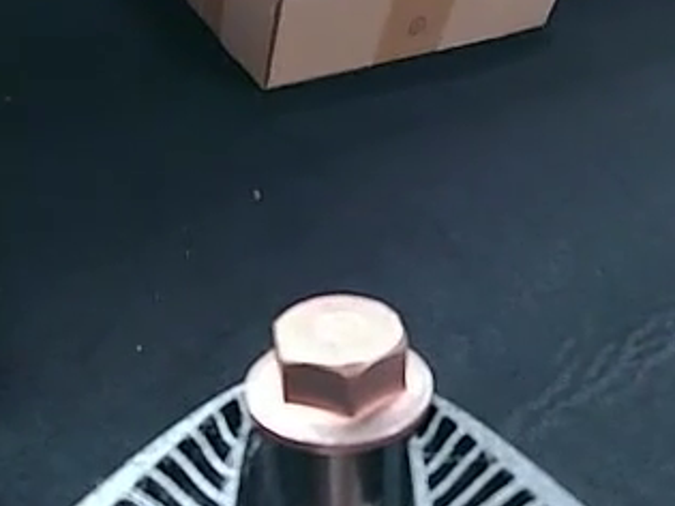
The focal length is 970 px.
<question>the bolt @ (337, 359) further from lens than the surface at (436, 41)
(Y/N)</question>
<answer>N.</answer>
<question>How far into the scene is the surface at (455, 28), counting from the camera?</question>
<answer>Around 56.4 cm.</answer>
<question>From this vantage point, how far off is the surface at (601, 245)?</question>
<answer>47.9 cm from the camera.</answer>
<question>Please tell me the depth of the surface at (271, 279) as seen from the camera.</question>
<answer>That's 39.9 cm.</answer>
